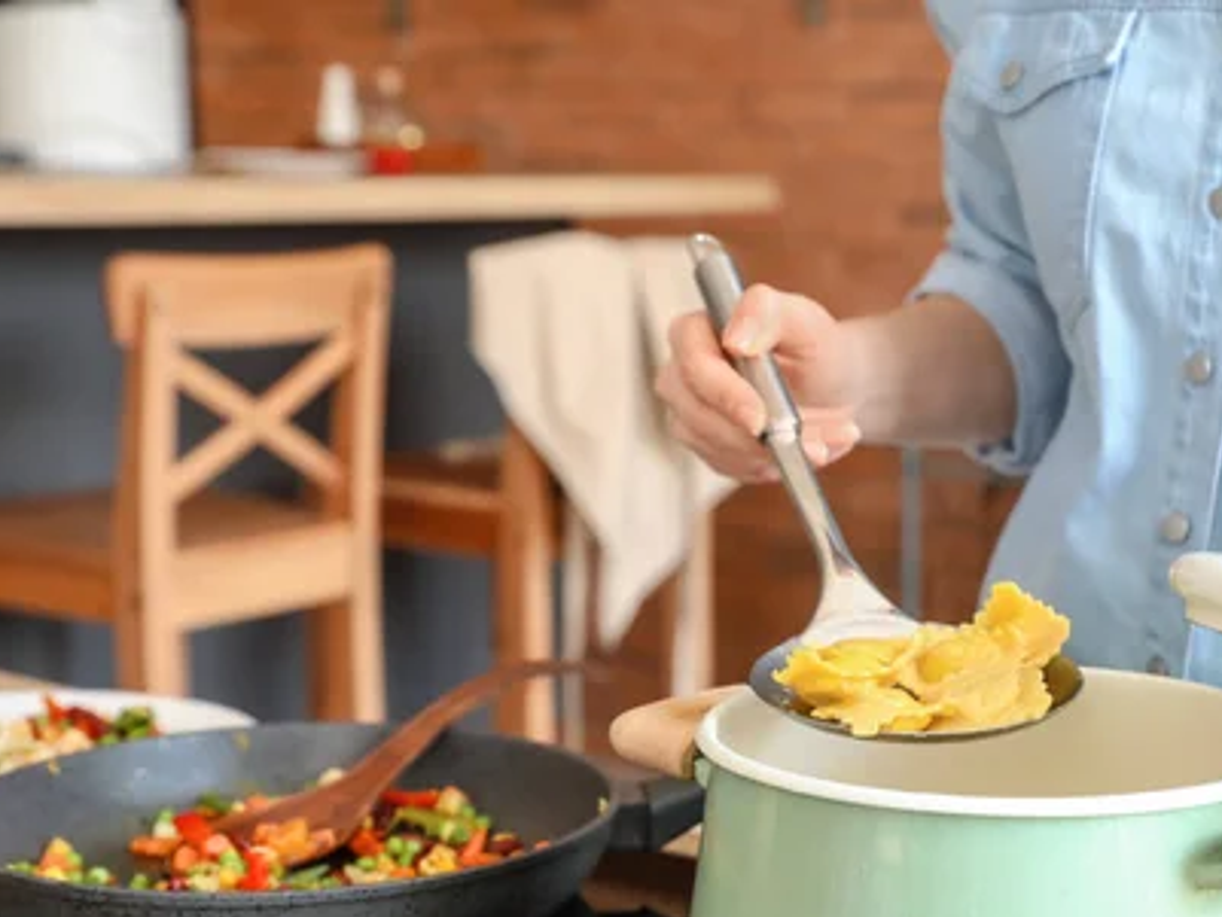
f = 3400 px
Let me know the depth of the mint green saucepan near column 1016, row 909. (in m) No need to be exact.
1.1 m
What's the z-distance of the white towel near column 598, row 394 from the camera (m)? No need to be exact.
3.4 m
